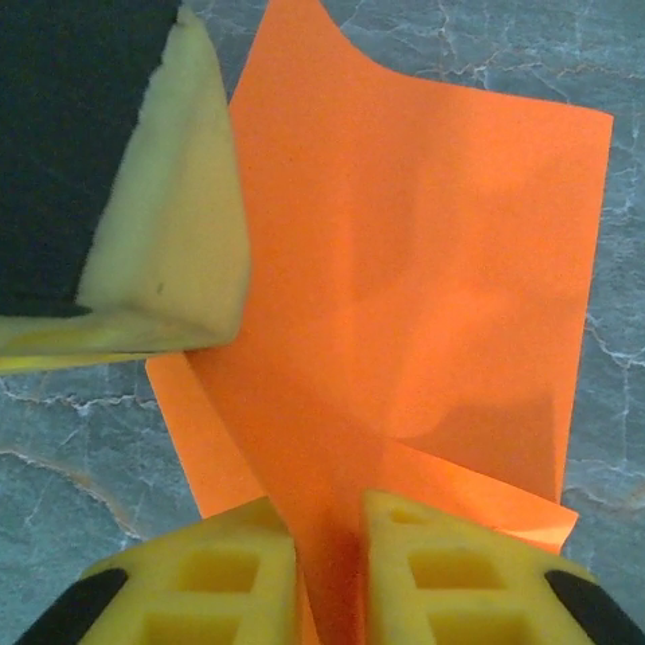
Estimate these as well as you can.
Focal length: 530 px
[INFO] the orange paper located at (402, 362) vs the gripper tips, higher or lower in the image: higher
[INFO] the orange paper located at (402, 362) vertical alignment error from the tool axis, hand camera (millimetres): 12 up
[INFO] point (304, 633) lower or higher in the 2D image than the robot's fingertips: lower
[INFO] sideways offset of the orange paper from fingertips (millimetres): 15 to the right
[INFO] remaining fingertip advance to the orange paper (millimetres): 34
